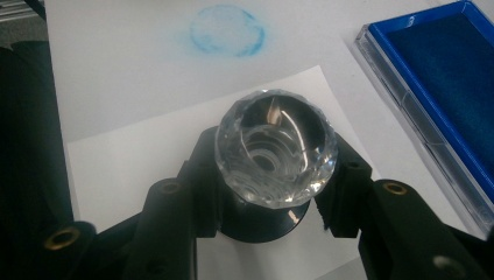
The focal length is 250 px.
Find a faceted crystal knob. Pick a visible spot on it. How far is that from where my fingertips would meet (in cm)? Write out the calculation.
Where the fingertips would meet: at (266, 159), depth ≈ 11.2 cm
Faceted crystal knob: at (276, 148), depth ≈ 9.1 cm
Ahead = object depth - fingertip depth = 9.1 - 11.2 = -2.1 cm
Right of the fingertips ≈ 0.2 cm
Down from the fingertips ≈ -0.5 cm
Straight-line distance = √(ahead² + right² + down²) = √((-2.1)² + 0.2² + (-0.5)²) = 2.2 cm
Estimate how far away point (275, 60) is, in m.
0.16
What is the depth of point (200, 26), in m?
0.17
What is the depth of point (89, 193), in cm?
12.1
